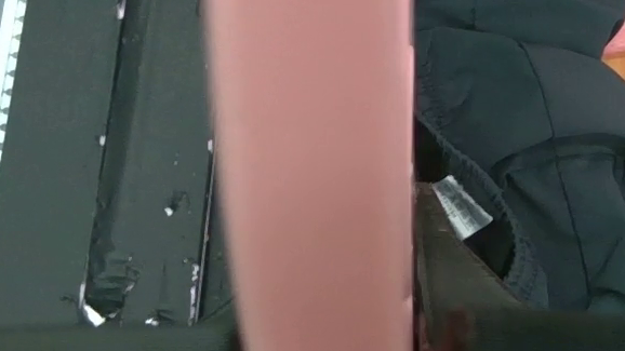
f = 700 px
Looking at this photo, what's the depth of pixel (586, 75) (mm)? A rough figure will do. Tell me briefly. Pixel (586, 75) appears at a camera distance of 375 mm.
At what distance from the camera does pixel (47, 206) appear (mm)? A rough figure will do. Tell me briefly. In this image, the depth of pixel (47, 206) is roughly 410 mm.
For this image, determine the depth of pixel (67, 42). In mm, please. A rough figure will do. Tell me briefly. Pixel (67, 42) has a depth from the camera of 417 mm.
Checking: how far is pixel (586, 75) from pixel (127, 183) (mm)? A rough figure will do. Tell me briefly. Going straight from pixel (586, 75) to pixel (127, 183) covers 269 mm.
